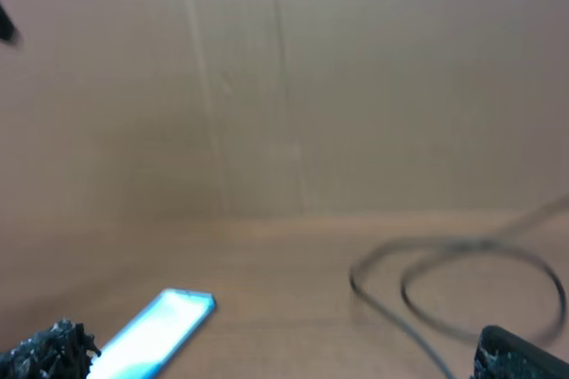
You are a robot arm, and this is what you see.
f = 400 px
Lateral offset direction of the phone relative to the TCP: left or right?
left
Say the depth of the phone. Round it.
roughly 41 cm
